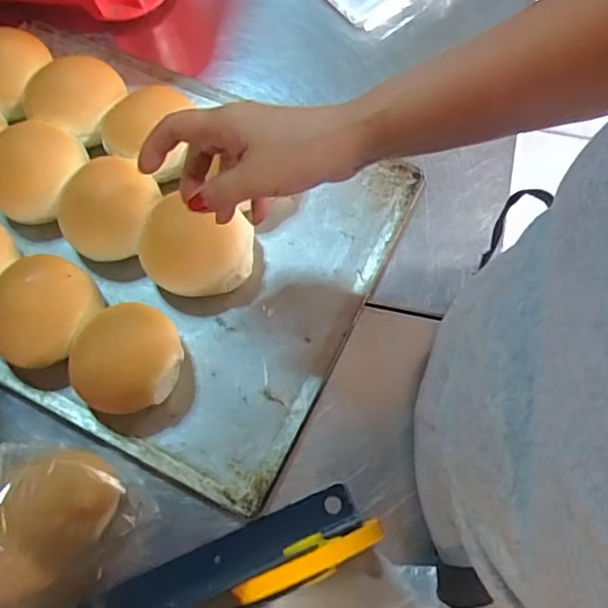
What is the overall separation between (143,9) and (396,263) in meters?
0.373

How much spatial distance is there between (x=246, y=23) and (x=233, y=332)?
1.086 feet

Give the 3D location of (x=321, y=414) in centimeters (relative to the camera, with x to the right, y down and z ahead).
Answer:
(1.3, 8.7, 44.1)

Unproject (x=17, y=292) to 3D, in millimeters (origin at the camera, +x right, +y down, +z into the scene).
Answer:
(-222, -9, 432)

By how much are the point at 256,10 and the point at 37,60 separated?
22.2 cm

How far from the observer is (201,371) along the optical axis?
0.458m

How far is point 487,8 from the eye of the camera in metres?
0.568

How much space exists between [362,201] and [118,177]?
0.686 ft

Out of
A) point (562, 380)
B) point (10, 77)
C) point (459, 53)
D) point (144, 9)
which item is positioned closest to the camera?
point (562, 380)

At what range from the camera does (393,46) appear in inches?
21.46

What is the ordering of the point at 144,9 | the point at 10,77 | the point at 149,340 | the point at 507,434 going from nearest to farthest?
1. the point at 507,434
2. the point at 149,340
3. the point at 10,77
4. the point at 144,9

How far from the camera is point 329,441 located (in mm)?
435

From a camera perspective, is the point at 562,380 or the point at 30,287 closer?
the point at 562,380

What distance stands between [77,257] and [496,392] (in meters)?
0.382

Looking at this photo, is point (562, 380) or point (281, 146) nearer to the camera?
point (562, 380)

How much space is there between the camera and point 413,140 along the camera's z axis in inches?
12.95

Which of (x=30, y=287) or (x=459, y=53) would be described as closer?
(x=459, y=53)

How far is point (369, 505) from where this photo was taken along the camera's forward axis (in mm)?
419

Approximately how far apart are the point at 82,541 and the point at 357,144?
33.1 cm

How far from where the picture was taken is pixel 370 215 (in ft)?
1.615

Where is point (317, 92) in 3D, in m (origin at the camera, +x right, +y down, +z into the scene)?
(0.013, -0.205, 0.541)

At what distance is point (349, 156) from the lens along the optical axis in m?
0.326

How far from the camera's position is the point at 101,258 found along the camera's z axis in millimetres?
481
